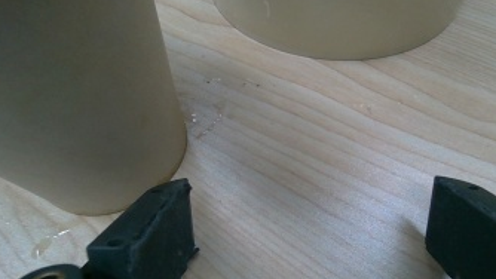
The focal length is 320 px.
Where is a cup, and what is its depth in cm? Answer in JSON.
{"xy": [321, 27], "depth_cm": 13.4}
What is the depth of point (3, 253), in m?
0.101
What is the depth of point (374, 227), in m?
0.106
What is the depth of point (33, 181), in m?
0.084
